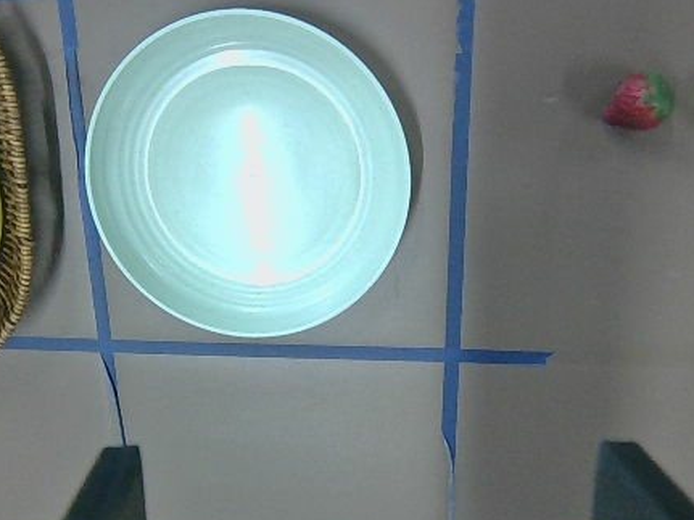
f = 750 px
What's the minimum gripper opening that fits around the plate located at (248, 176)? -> 7.8 in or so.
